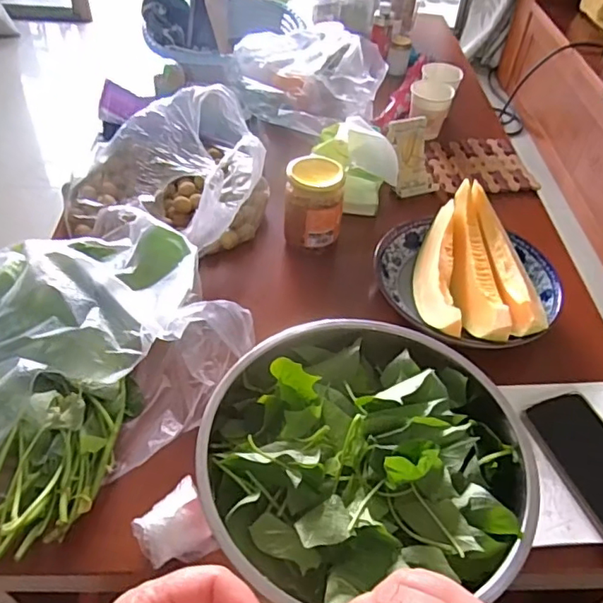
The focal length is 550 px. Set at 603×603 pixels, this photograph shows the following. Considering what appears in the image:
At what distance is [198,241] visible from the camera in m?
0.621

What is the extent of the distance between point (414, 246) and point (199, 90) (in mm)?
341

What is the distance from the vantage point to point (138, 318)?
489 mm

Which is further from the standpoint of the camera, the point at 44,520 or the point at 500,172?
the point at 500,172

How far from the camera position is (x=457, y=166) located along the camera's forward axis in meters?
0.871

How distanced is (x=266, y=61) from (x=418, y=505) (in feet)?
2.488

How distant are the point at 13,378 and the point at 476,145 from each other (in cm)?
77.0

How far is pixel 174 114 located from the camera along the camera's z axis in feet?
2.373

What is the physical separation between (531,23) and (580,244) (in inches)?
33.35

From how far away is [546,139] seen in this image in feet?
5.495

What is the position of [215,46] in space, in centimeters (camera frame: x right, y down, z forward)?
(-14.8, -43.7, 94.7)

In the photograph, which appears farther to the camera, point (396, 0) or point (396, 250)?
point (396, 0)

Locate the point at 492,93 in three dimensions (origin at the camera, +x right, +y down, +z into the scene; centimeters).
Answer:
(72.2, -78.6, 209.3)

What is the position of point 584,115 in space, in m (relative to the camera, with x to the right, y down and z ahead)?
(0.735, -0.483, 1.436)

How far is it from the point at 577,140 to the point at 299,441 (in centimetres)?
136.9

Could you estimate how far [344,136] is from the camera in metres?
0.769

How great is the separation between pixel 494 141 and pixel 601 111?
65.2 cm

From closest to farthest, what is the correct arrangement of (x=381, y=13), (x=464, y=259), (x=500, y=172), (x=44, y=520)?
(x=44, y=520) < (x=464, y=259) < (x=500, y=172) < (x=381, y=13)

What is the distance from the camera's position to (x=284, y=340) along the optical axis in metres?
0.518

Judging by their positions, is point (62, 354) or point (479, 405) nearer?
point (62, 354)

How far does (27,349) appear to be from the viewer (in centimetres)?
45.6

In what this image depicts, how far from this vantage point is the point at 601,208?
4.531 ft

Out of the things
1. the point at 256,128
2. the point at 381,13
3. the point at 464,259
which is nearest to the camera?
the point at 464,259
